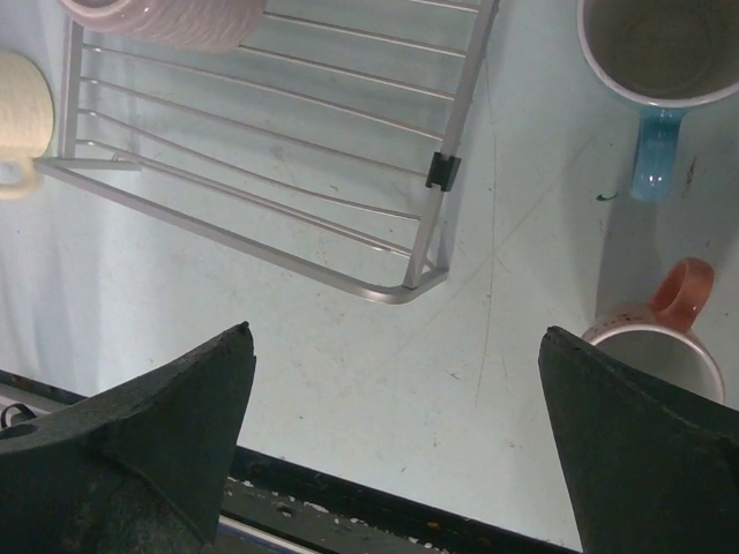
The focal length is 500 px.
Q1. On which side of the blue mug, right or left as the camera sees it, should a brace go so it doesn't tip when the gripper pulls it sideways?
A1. left

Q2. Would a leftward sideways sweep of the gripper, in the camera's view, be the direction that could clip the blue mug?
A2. no

